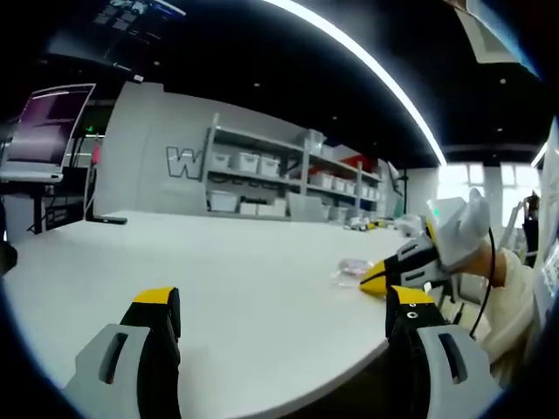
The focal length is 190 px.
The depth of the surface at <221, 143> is 273.5 centimetres.
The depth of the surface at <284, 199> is 320.9 centimetres.
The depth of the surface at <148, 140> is 209.7 centimetres.
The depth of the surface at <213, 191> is 247.7 centimetres.
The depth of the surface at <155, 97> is 203.4 centimetres.
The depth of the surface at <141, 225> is 52.4 centimetres.
